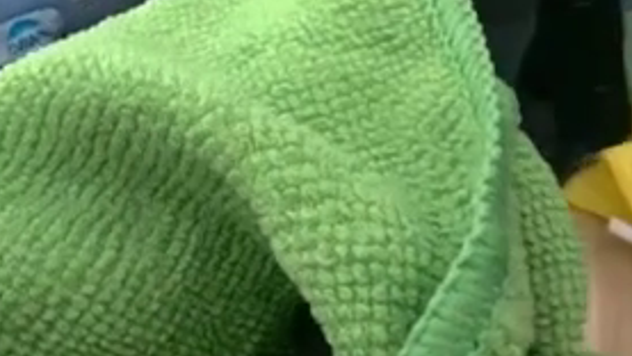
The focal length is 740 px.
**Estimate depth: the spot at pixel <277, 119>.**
about 3.7 inches

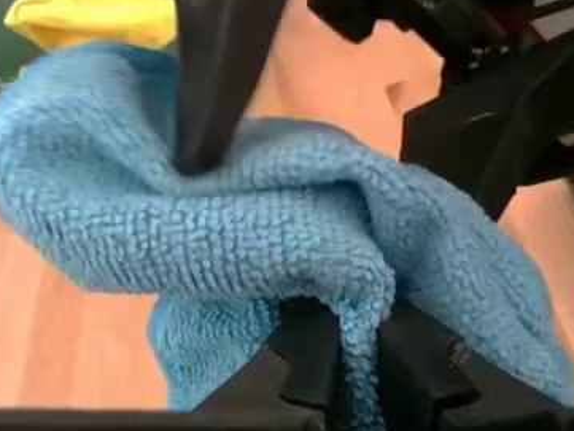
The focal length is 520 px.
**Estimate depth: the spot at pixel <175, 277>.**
about 3.7 inches

